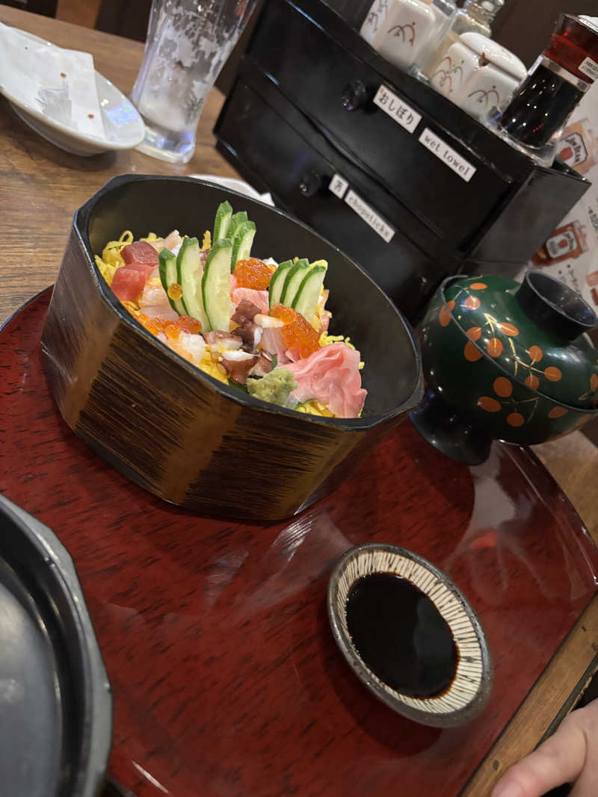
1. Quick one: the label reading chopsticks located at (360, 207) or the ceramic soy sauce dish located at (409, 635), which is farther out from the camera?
The label reading chopsticks is further.
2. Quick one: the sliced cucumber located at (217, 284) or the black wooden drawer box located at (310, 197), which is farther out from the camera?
The black wooden drawer box is further.
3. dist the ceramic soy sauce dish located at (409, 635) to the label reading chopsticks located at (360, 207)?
That's roughly 34.6 cm.
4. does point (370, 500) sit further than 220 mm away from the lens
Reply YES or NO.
YES
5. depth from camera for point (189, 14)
That's 62.1 cm.
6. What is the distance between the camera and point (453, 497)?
52.4 cm from the camera.
